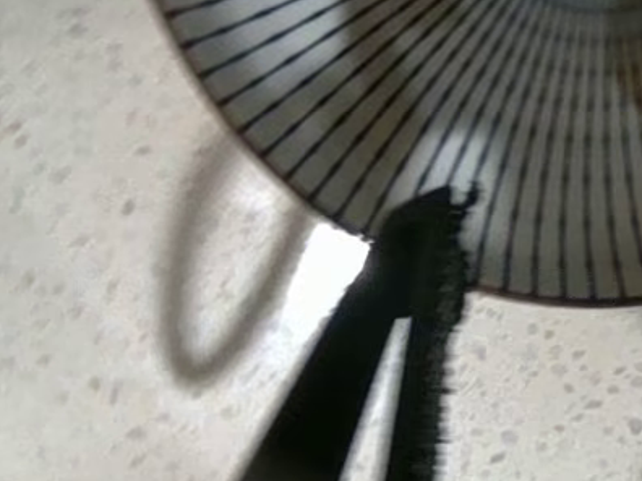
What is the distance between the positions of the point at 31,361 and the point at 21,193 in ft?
0.13

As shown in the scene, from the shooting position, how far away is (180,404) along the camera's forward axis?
260mm

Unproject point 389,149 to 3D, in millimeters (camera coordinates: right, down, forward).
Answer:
(15, -19, 218)

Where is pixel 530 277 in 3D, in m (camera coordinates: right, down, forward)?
(0.044, 0.008, 0.213)

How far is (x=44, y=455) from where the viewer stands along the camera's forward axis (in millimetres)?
268

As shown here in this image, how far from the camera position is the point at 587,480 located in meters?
0.25

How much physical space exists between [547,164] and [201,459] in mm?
113

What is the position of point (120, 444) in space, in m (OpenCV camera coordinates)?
(-0.047, 0.050, 0.265)

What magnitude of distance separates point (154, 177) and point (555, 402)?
0.353 feet

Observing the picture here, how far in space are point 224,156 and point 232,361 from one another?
0.05 metres

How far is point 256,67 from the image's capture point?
0.21m

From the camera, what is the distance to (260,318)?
0.827ft

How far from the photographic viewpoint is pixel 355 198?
0.21m

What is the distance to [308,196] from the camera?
21.1 cm

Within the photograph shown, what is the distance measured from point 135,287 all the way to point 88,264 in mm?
11

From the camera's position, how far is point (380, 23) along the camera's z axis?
8.55 inches

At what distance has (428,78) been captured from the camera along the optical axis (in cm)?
21.9
